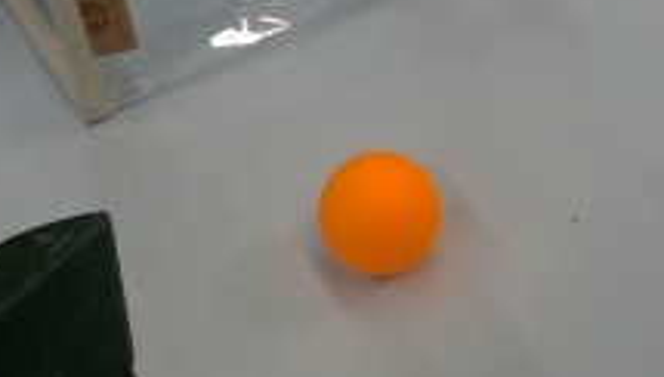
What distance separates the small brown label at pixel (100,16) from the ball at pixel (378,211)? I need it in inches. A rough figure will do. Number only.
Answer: 6
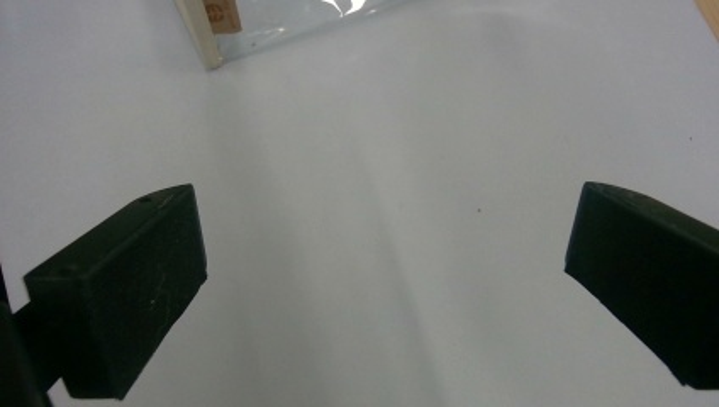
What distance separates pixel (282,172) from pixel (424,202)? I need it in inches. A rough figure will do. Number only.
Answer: 4
